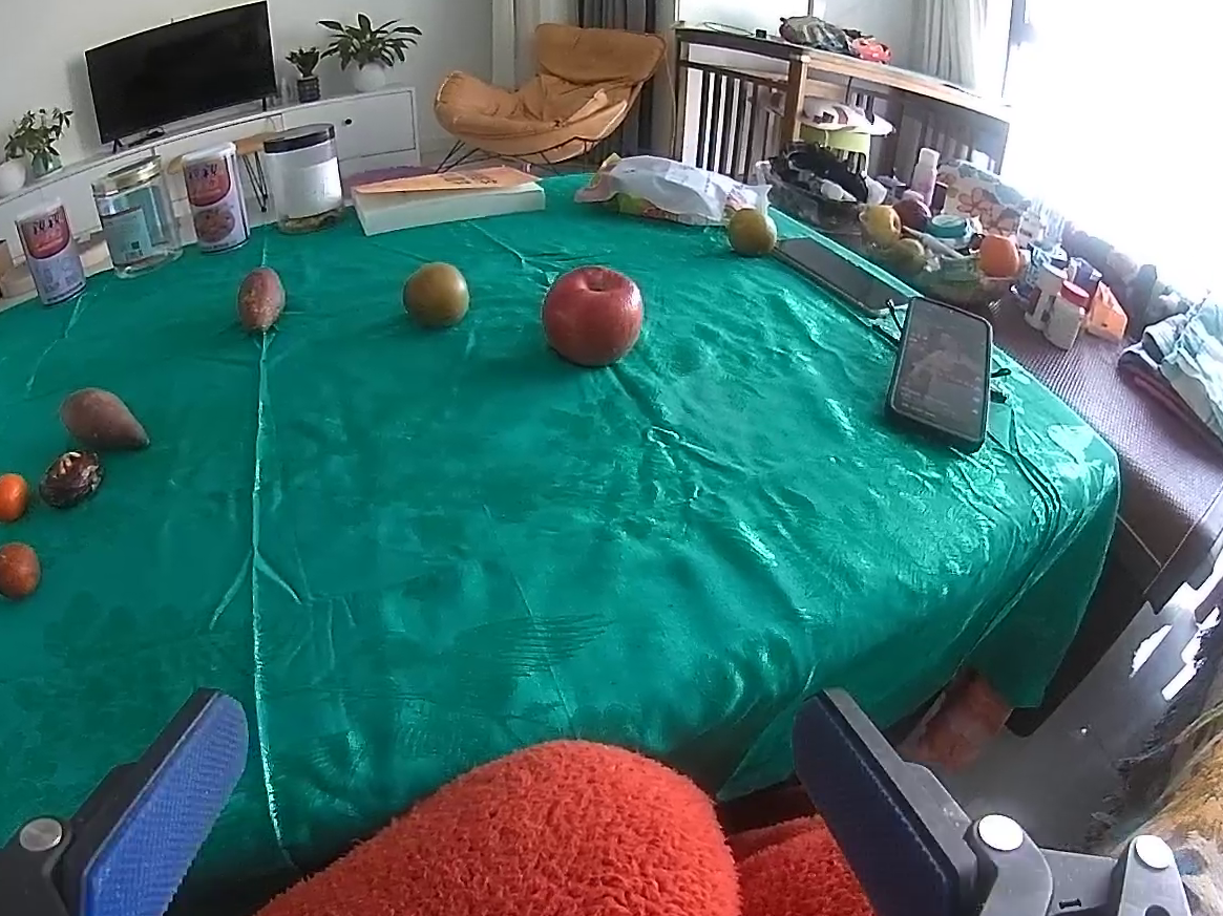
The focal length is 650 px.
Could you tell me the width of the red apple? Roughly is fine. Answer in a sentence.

I'd put it at 7 cm.

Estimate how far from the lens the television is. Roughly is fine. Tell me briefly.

217 cm, roughly.

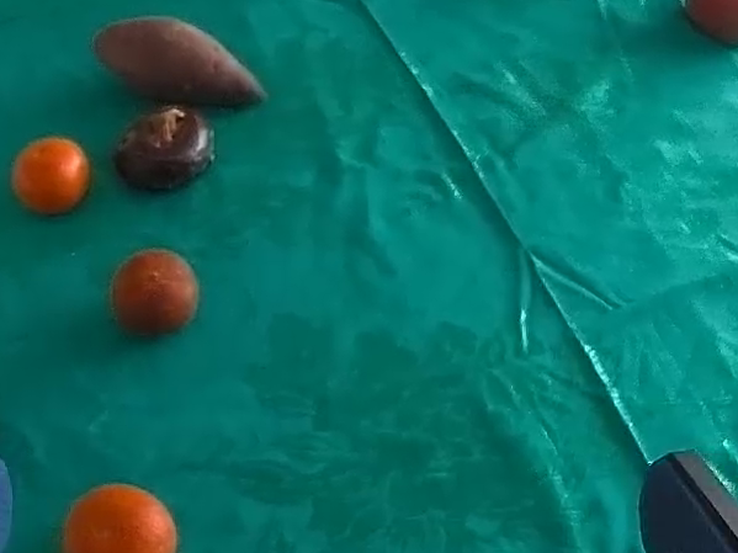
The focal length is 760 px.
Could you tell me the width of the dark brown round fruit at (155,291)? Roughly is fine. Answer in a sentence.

I'd put it at 3 cm.

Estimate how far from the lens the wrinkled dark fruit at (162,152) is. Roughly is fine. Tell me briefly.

32 cm, roughly.

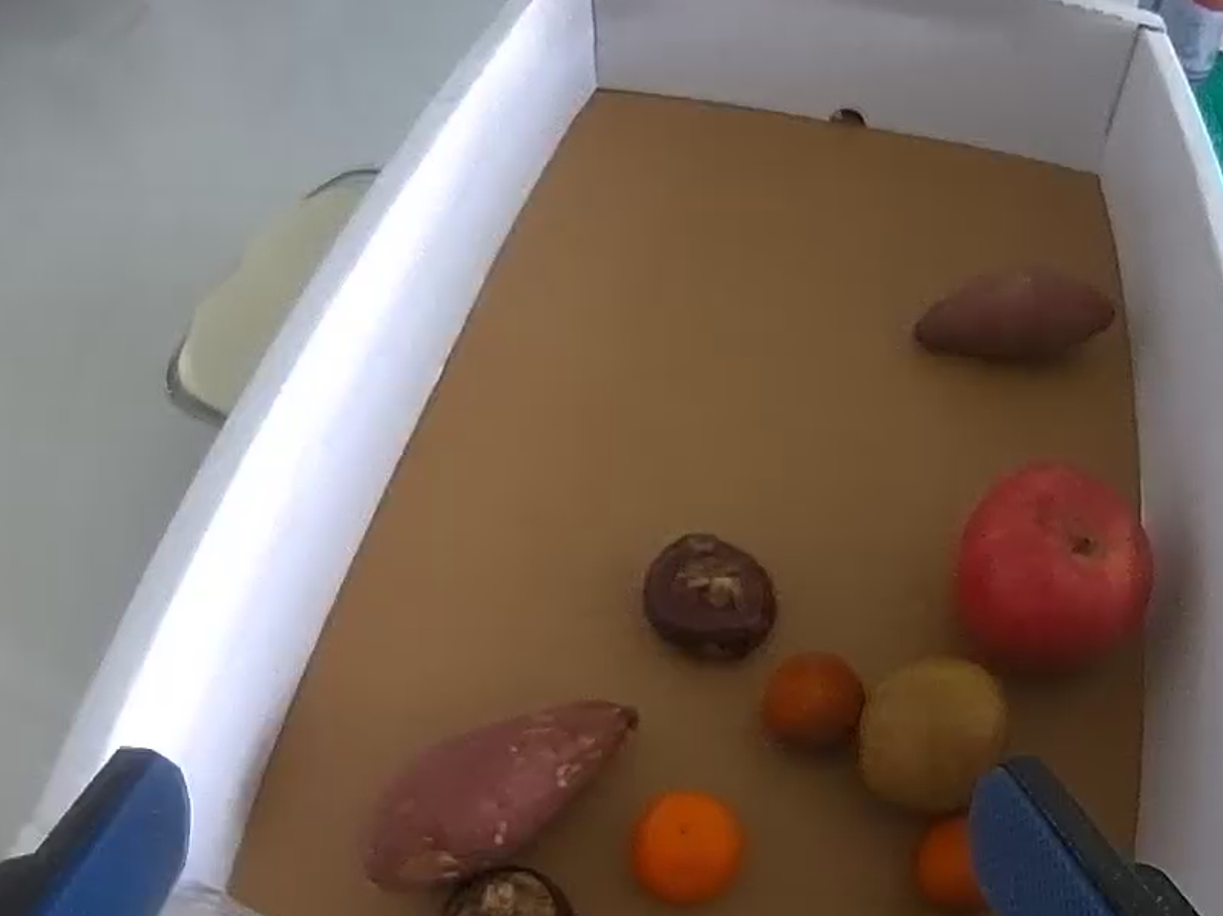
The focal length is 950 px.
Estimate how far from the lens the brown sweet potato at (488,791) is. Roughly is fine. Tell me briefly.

27 cm, roughly.

